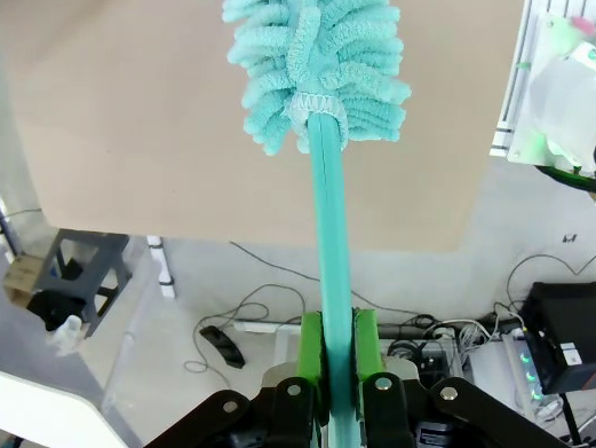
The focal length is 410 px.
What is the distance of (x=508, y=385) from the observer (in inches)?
72.54

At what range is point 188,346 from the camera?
2231mm

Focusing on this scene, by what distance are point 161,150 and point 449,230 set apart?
375 mm

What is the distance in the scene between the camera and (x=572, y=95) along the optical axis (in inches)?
16.85

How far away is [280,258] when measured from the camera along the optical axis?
69.92 inches

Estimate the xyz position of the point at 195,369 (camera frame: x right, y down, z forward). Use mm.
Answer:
(-636, 885, 2379)

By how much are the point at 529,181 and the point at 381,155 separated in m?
1.269

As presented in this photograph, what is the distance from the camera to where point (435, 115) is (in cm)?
42.2

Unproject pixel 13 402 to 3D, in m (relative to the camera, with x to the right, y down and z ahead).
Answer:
(-0.757, 0.466, 0.838)

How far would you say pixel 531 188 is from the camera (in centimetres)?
145.1

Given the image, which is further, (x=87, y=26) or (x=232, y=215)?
(x=232, y=215)

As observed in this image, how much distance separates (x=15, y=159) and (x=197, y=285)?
1049 mm

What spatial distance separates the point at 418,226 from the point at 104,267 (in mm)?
1453

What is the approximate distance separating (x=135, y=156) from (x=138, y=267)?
153.3cm

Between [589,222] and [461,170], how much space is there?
5.027 ft

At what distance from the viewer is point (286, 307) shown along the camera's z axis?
6.473ft

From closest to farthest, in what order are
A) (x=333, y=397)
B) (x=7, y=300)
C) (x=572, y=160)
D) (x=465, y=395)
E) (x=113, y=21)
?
(x=465, y=395) < (x=333, y=397) < (x=113, y=21) < (x=572, y=160) < (x=7, y=300)

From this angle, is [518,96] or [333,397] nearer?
[333,397]

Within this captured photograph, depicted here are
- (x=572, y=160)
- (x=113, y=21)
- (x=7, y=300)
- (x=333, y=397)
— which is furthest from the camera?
(x=7, y=300)

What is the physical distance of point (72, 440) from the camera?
90.0cm

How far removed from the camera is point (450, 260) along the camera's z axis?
1.716 meters

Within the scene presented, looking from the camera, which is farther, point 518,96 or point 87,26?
point 518,96

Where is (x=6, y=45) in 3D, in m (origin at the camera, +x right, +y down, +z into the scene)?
(-0.362, -0.218, 0.386)
